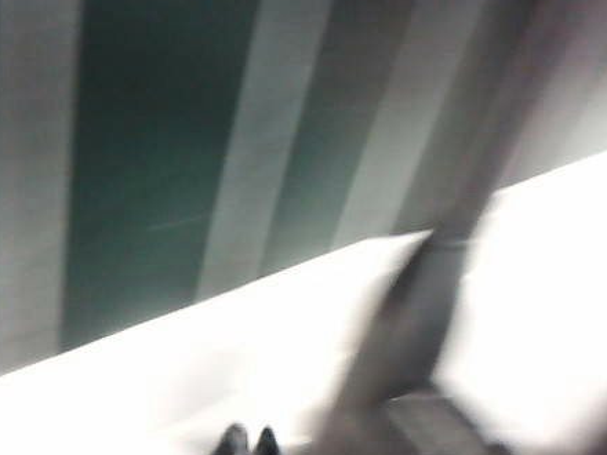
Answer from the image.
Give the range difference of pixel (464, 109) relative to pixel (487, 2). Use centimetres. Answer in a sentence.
In this image, pixel (464, 109) is behind pixel (487, 2) by roughly 3.9 cm.

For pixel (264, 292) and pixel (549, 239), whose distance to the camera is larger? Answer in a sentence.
Given pixel (264, 292) and pixel (549, 239), the farther one from the lens is pixel (549, 239).

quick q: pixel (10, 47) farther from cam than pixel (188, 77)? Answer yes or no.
No.

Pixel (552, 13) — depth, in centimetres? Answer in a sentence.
The depth at pixel (552, 13) is 27.4 cm.

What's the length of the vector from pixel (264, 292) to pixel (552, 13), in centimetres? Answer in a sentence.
distance from pixel (264, 292) to pixel (552, 13) is roughly 17.7 cm

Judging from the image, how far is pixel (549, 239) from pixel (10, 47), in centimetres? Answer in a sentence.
The 3D distance between pixel (549, 239) and pixel (10, 47) comes to 37.6 cm.

